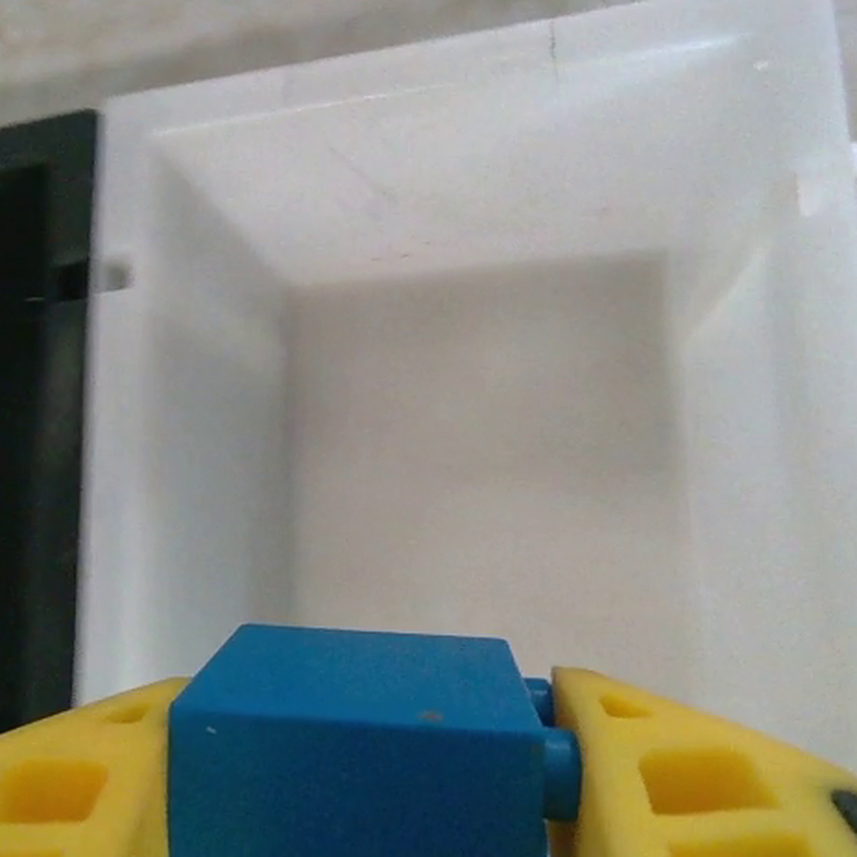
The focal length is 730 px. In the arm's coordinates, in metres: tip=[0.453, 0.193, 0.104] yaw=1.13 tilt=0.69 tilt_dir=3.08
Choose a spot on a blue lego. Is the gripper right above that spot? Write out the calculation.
Blue lego: at (335, 752)
Going straight down, the gripper lands at: (346, 716)
Gap right in the image ~ 0.007 m
Gap up in the image ~ 0.002 m
Image right, in the arm's axes = (cos(yaw), sin(yaw)) = (cos(1.13), sin(1.13)) = (0.427, 0.904)
Image up, in the arm's axes = (-sin(yaw), cos(yaw)) = (-0.904, 0.427)
Move = gap right * image right + gap up * image up = 0.007 * (0.427, 0.904) + 0.002 * (-0.904, 0.427) = (0.001, 0.007) m
New position = tip + move = (0.453, 0.193) + (0.001, 0.007) = (0.454, 0.200) m
Length of the move = sqrt(0.001**2 + 0.007**2) = 0.007 m
Lined up (within 0.02 m)? 0.007 < 0.02, so yes
